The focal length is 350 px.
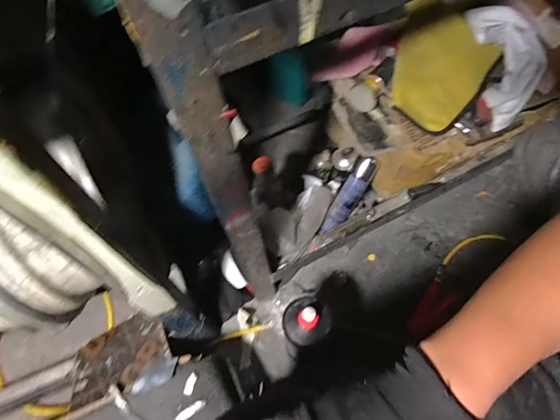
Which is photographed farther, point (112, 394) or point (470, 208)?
point (470, 208)

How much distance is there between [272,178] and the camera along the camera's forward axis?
2.489 ft

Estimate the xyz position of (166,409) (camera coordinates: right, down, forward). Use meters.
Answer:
(-0.180, 0.317, 0.563)

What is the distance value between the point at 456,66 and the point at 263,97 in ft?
2.072

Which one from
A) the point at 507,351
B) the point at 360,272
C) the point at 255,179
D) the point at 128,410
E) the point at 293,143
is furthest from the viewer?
the point at 293,143

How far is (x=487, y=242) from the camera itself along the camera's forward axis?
0.865 m

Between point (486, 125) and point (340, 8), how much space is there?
18.01 inches

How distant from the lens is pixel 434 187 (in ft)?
2.622

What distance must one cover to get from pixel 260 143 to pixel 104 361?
0.675m

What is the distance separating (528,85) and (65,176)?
0.683m

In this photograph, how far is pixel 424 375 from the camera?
0.805 ft

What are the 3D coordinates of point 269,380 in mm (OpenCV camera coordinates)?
(-23, 363, 757)

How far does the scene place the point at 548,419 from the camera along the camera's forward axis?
0.966 feet

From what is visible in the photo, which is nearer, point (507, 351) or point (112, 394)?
point (507, 351)

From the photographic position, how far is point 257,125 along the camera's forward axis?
113.0cm

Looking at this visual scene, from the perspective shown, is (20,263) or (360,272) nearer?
(20,263)

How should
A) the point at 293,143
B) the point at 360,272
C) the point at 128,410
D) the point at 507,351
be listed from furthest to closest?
the point at 293,143 > the point at 360,272 > the point at 128,410 > the point at 507,351

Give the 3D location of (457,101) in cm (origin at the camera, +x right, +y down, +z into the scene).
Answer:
(29.1, -17.8, 58.2)

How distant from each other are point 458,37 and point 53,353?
1077 mm

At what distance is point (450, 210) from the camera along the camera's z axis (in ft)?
3.035

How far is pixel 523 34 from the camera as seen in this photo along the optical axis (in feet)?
1.834

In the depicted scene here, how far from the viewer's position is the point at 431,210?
930mm

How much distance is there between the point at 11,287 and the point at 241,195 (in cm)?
32.8
